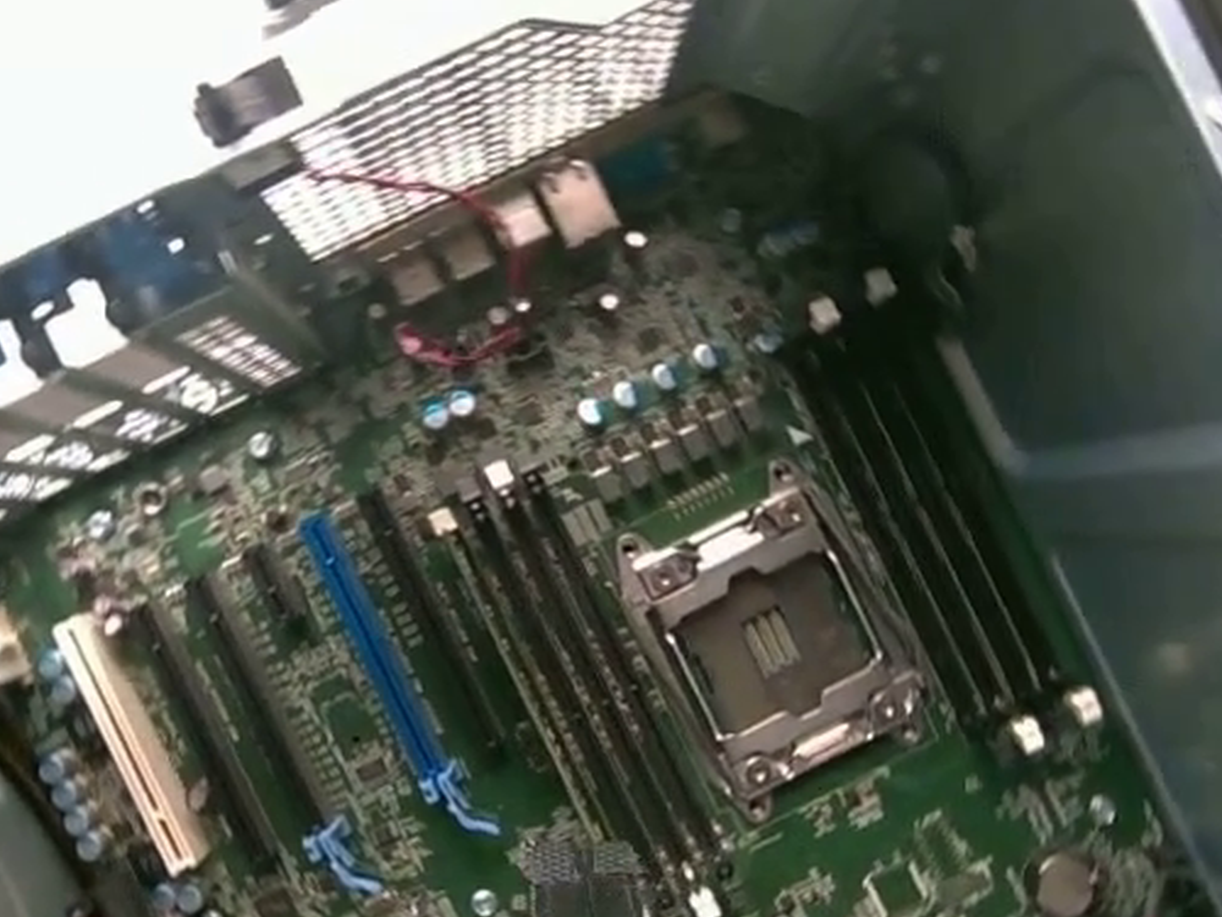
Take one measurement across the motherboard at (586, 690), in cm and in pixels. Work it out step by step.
True size ≈ 30.7 cm
Edges: (146, 895), (1002, 498)
Size in the image = √((1002 - 146)² + (895 - 498)²) = 944 px
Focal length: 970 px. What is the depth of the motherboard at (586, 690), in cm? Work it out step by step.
Depth = focal length × true size / size in the image = 970 × 30.7 / 944 = 31.5 cm
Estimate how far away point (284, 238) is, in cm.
25.1
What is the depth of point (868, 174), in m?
0.303
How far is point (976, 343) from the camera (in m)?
0.301
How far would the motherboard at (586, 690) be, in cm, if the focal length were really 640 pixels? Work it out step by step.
Depth = focal length × true size / size in the image = 640 × 30.7 / 944 = 20.8 cm
